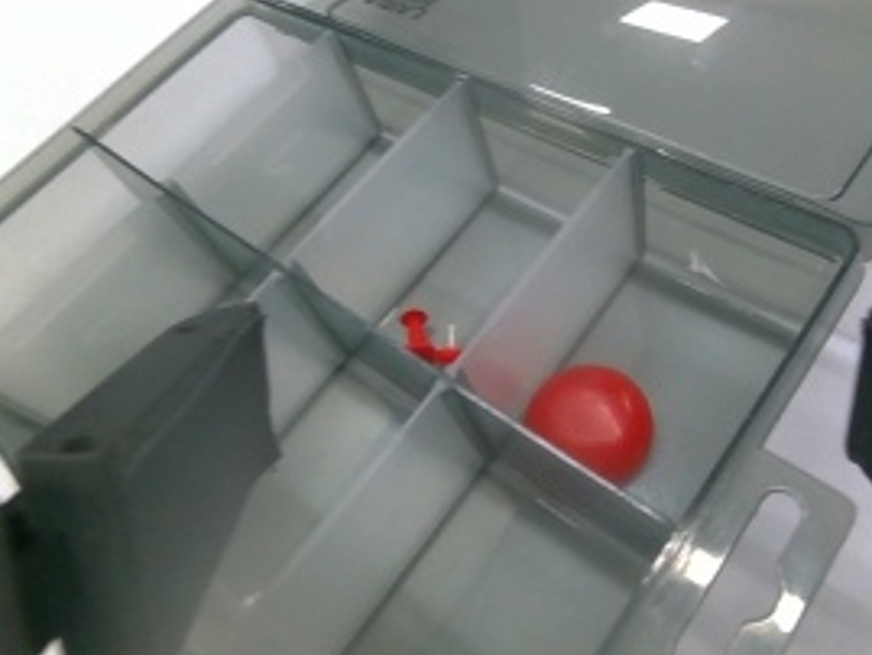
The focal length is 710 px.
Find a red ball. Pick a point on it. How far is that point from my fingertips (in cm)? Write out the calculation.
Where the fingertips would meet: pixel (550, 338), depth ≈ 11.2 cm
Red ball: pixel (588, 413), depth ≈ 15.4 cm
Forward = object depth - fingertip depth = 15.4 - 11.2 = 4.2 cm
Right of the fingertips ≈ 1.2 cm
Down from the fingertips ≈ 1.9 cm
Straight-line distance = √(forward² + right² + down²) = √(4.2² + 1.2² + 1.9²) = 4.8 cm
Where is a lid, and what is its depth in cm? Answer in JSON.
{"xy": [779, 47], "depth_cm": 20.9}
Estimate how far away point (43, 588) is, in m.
0.061
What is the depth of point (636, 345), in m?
0.171
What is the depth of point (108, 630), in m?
0.062
